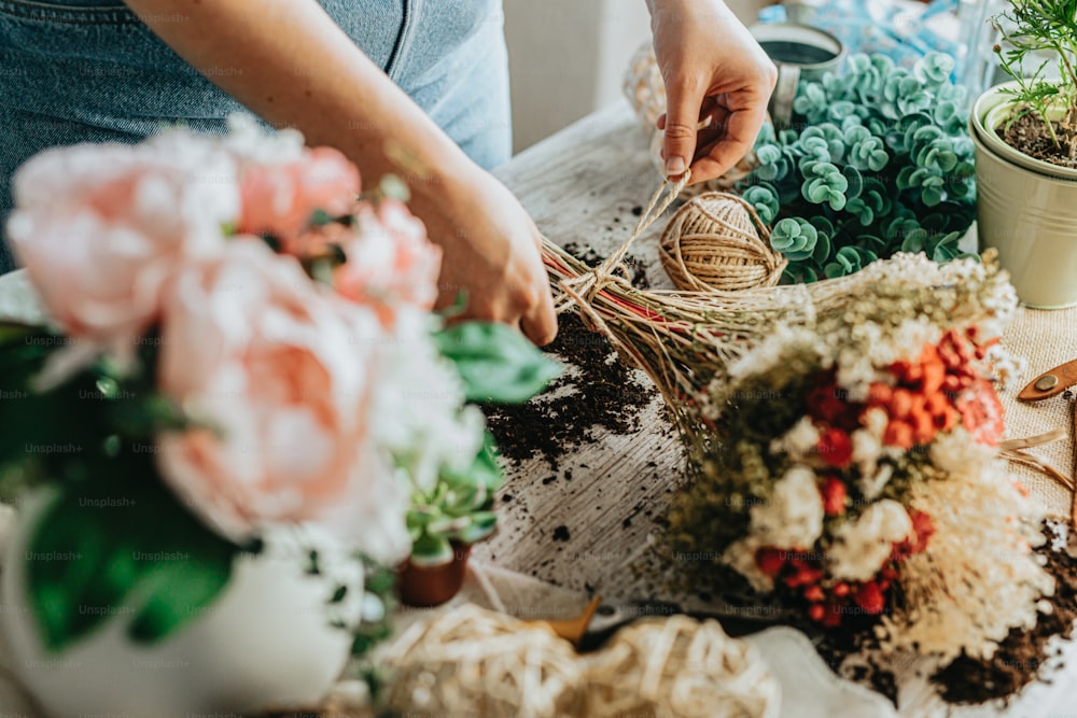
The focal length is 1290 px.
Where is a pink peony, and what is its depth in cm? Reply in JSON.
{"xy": [268, 395], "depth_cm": 52.2}
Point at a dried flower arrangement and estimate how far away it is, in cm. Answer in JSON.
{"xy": [875, 464], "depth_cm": 68.4}
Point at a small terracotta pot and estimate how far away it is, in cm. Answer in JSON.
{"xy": [433, 579], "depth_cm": 72.2}
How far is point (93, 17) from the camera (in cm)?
85.4
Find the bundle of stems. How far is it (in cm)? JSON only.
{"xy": [681, 318], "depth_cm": 84.6}
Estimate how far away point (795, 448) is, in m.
0.682
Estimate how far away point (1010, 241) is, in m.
0.959
